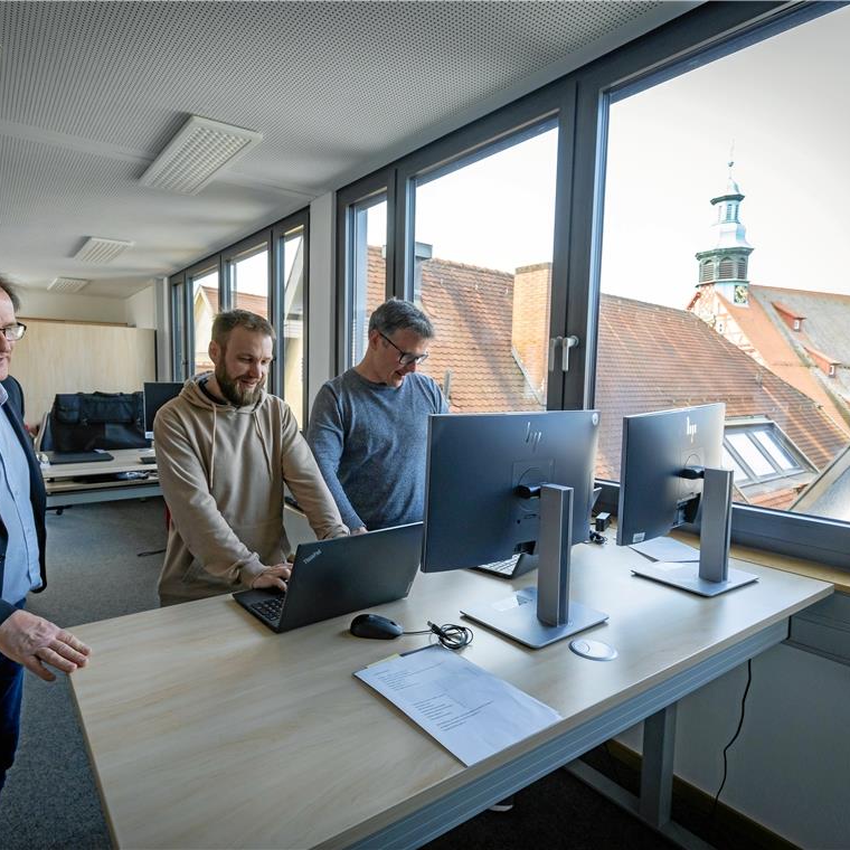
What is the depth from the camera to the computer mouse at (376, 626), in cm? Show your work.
Opposite edges: (349, 624), (403, 630)
True size across the line of sight ≈ 11.4 cm
Apparent size = √((403 - 349)² + (630 - 624)²) = 54 px
Focal length ≈ 580 px
Distance = focal length · true size / apparent size = 580 · 11.4 / 54 = 122.4 cm
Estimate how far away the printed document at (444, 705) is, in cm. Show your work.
Opposite edges: (355, 674), (560, 719)
True size across the line of sight ≈ 36.4 cm
Apparent size = √((560 - 355)² + (719 - 674)²) = 210 px
Distance = focal length · true size / apparent size = 580 · 36.4 / 210 = 100.5 cm
